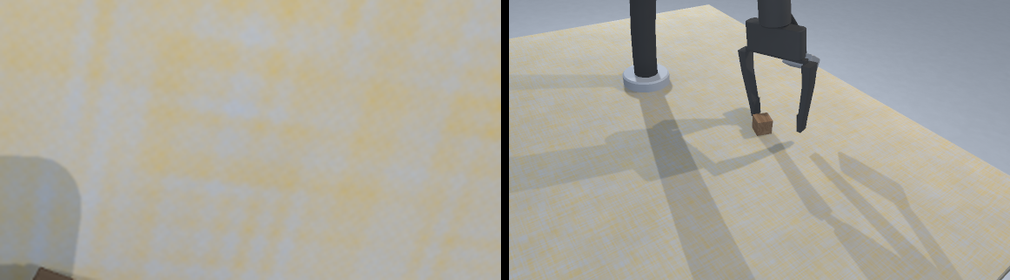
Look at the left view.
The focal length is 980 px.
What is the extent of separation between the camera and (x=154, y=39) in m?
0.099

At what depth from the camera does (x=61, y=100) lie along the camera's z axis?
101 millimetres

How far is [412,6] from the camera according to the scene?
101 mm

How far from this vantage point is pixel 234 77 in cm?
10.2

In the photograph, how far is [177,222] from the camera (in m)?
0.109

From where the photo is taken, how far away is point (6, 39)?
0.097 m

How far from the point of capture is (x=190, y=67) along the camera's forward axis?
3.97 inches

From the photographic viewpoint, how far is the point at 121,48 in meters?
0.099
